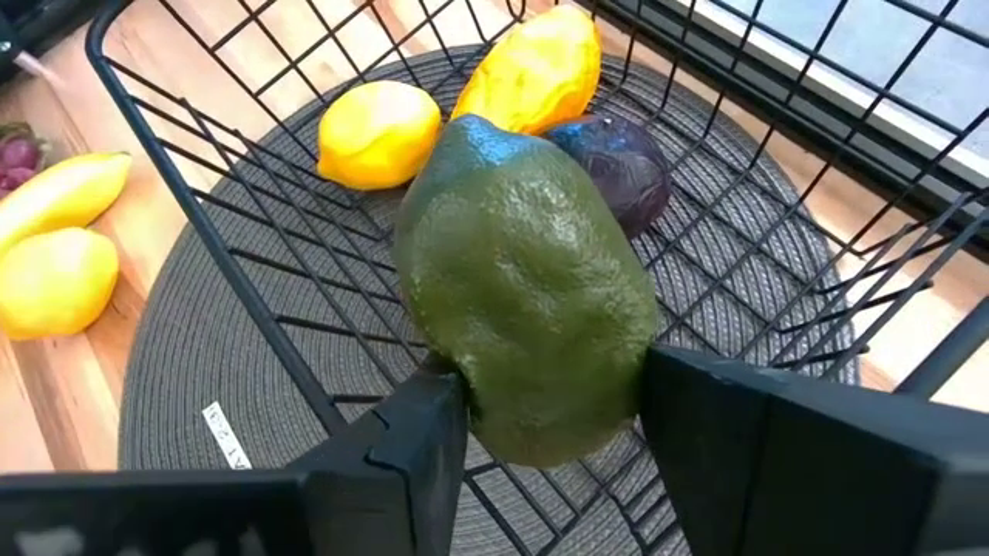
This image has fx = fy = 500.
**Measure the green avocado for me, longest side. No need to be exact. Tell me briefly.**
Around 7cm long.

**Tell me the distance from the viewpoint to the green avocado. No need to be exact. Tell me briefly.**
It's roughly 9cm from the lens.

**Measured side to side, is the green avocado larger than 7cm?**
No

